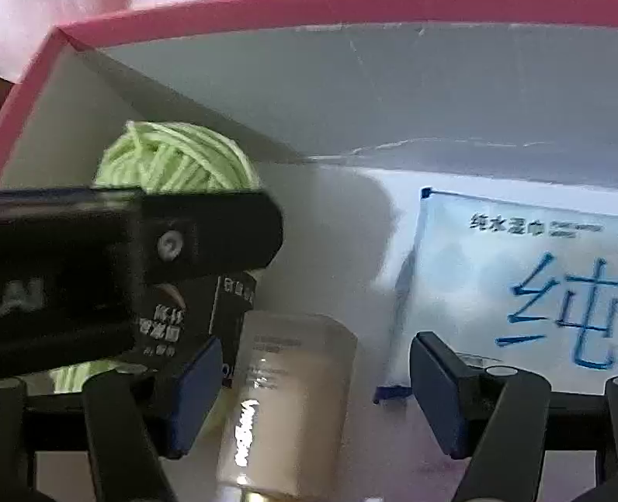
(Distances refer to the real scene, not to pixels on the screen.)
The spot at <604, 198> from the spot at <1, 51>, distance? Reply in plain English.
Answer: 0.286 m
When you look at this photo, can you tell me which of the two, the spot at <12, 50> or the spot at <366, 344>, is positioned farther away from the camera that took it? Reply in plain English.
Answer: The spot at <12, 50> is further.
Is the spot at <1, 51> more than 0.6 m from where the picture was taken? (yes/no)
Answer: no
